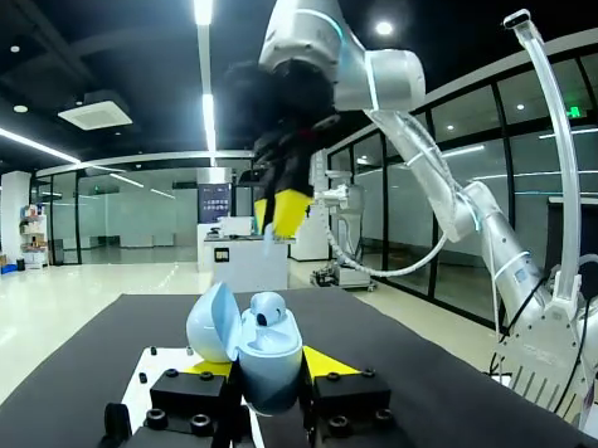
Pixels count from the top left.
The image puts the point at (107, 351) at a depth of 33.1 cm.
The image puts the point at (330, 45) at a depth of 24.6 cm.
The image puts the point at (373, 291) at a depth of 321.9 cm.
